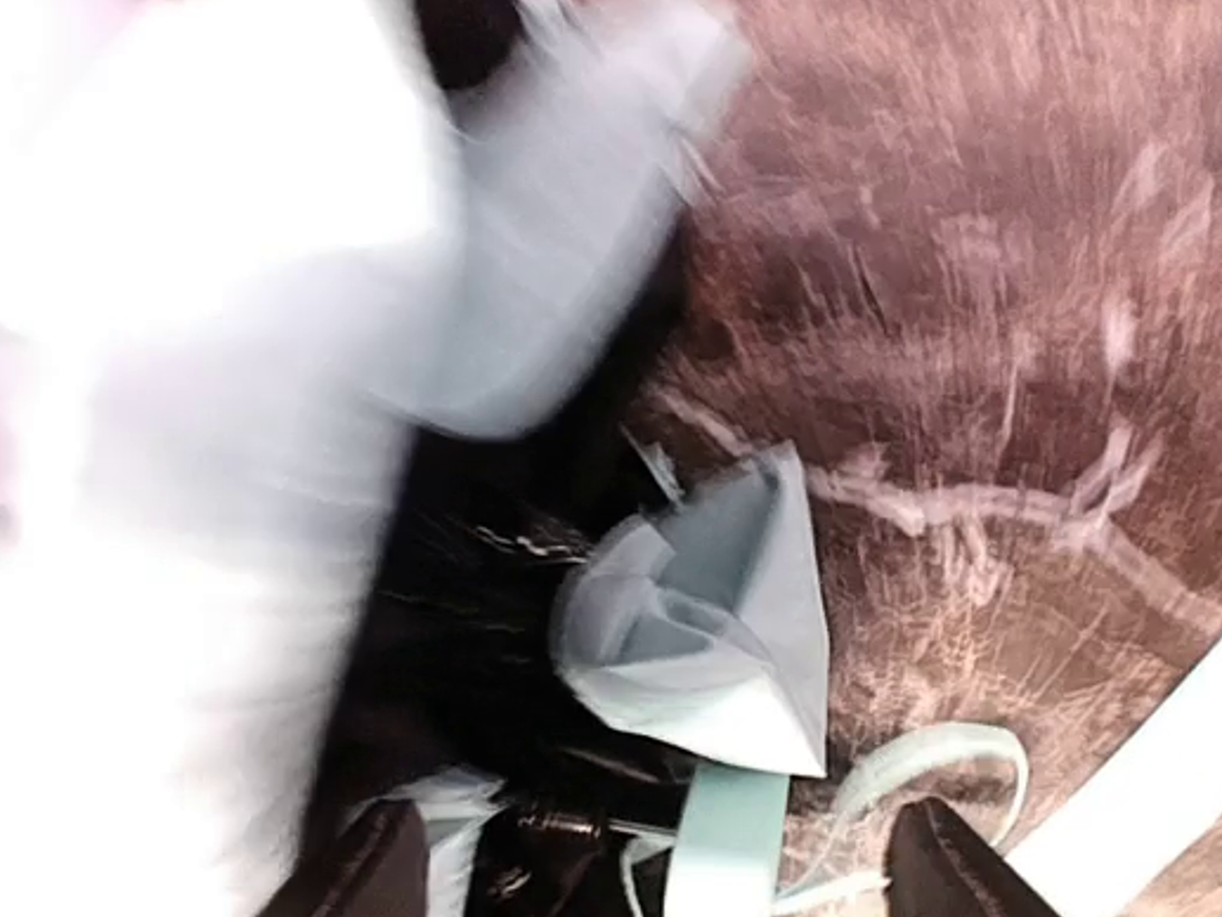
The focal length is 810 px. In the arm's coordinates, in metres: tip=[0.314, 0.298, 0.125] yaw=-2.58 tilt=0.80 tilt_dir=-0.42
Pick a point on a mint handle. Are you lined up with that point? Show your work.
Mint handle: at (729, 844)
Where the gripper would land if it went straight down: (888, 713)
Gap right in the picture ≈ -0.026 m
Gap up in the picture ≈ -0.026 m
Picture right, in the arm's axes = (cos(yaw), sin(yaw)) = (cos(-2.58), sin(-2.58)) = (-0.846, -0.533)
Picture up, in the arm's axes = (-sin(yaw), cos(yaw)) = (0.533, -0.846)
Move = gap right × picture right + gap up × picture up = -0.026 × (-0.846, -0.533) + (-0.026) × (0.533, -0.846) = (0.008, 0.036) m
New position = tip + move = (0.314, 0.298) + (0.008, 0.036) = (0.322, 0.334) m
Distance to move = √(0.008² + 0.036²) = 0.037 m
Lined up (within 0.02 m)? 0.037 ≥ 0.02, so no
